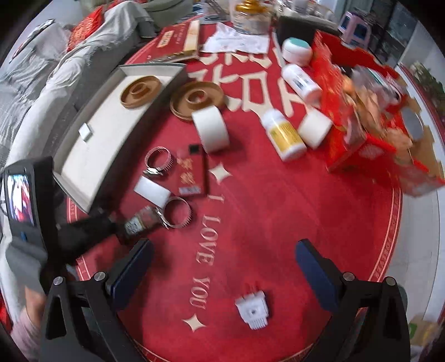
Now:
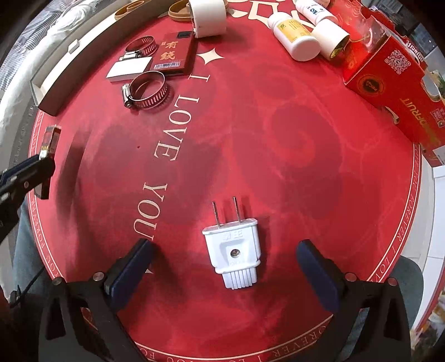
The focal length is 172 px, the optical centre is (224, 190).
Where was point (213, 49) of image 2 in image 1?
[220, 163]
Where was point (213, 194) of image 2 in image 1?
[238, 282]
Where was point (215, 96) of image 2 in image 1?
[231, 216]
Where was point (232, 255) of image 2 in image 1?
[252, 313]
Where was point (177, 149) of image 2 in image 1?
[212, 257]
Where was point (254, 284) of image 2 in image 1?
[267, 325]
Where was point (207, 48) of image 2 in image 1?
[215, 161]
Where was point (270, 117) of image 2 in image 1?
[269, 226]
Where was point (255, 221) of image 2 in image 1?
[263, 294]
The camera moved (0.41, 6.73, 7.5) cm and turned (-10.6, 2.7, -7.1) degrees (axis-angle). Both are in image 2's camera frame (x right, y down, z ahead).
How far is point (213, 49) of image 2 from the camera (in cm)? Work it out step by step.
Same point in image 1: (220, 163)
Lens distortion: too large to triangulate
Depth by eye: about 12.7 cm
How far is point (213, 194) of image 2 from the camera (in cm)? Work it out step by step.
Same point in image 1: (238, 282)
Lens distortion: too large to triangulate
Depth by eye: about 11.4 cm
